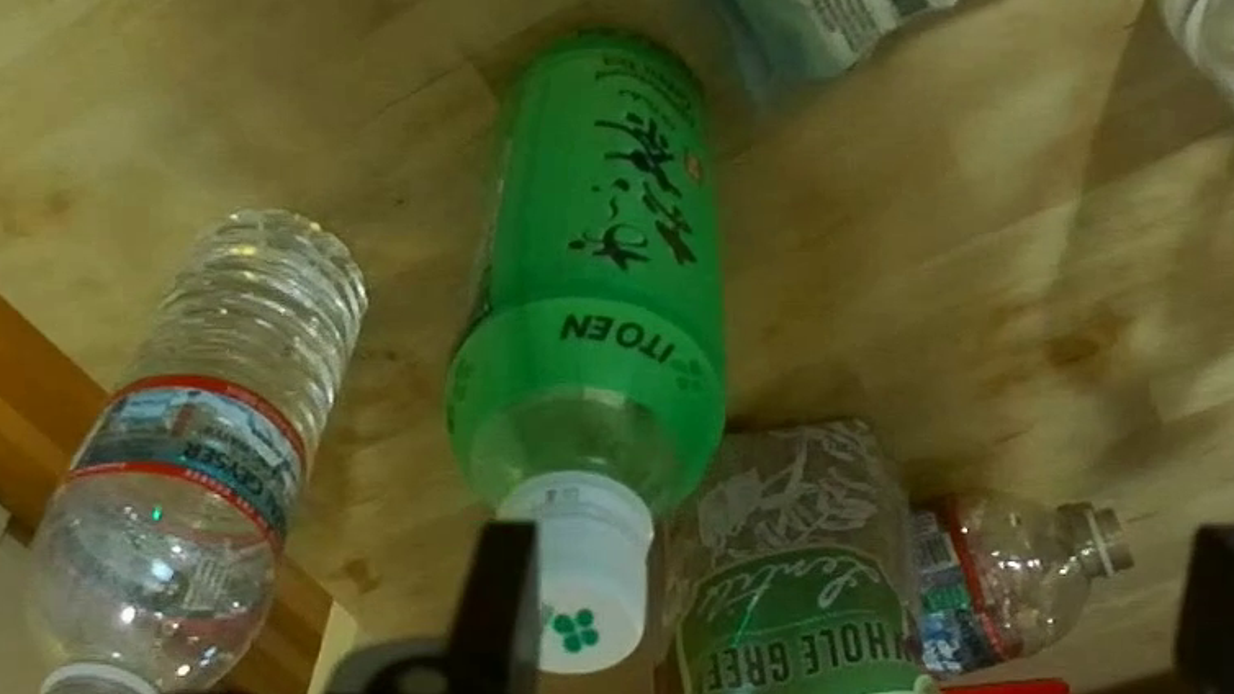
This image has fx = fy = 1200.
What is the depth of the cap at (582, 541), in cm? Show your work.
Physical size ≈ 3.9 cm
Edge pixels: (565, 472), (614, 665)
Size in the image = sqrt((614 - 565)^2 + (665 - 472)^2) = 199 px
Distance from the camera = focal length * physical size / size in the image = 1200 * 3.9 / 199 = 23.5 cm
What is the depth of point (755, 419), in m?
0.472
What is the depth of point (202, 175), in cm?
40.4
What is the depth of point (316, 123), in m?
0.391
